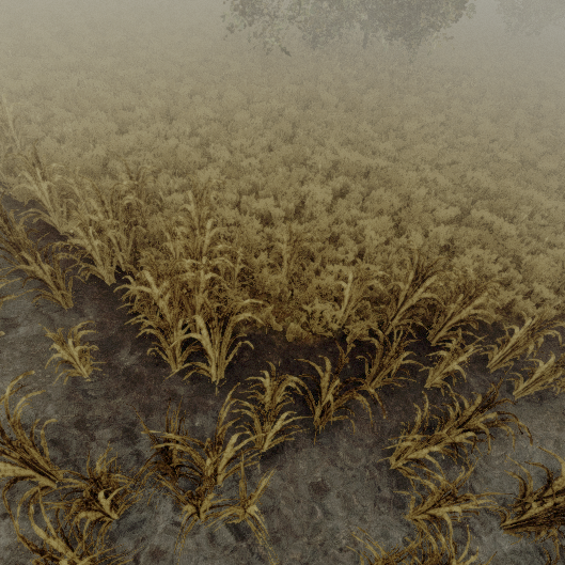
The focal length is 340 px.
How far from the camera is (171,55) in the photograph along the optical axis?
15.2m

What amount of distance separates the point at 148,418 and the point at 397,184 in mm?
7550

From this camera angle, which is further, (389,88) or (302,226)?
(389,88)

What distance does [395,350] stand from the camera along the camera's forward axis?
15.3ft

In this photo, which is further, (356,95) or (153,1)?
(153,1)

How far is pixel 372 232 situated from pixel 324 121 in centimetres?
693

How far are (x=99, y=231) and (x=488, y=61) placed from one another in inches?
1019

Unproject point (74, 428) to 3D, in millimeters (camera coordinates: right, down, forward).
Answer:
(-2751, 1919, 4542)

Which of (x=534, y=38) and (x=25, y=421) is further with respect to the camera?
(x=534, y=38)

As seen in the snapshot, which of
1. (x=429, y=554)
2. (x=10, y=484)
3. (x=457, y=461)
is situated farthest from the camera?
(x=457, y=461)

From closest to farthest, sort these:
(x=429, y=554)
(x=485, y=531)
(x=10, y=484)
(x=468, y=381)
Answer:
1. (x=10, y=484)
2. (x=429, y=554)
3. (x=485, y=531)
4. (x=468, y=381)

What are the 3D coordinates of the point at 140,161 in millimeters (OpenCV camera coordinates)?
(-3834, -3269, 9016)

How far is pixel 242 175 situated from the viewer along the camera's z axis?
9.32m

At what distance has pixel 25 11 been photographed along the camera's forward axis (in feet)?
58.5

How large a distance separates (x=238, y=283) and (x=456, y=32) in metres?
35.0

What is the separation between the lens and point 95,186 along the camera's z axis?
5.04m

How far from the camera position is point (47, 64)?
1289 cm

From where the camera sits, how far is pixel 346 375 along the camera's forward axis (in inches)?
219

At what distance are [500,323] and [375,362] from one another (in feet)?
11.2

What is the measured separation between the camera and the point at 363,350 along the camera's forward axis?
5.90 m

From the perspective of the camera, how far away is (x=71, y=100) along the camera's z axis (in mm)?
10563

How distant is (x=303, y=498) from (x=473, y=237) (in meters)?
6.36
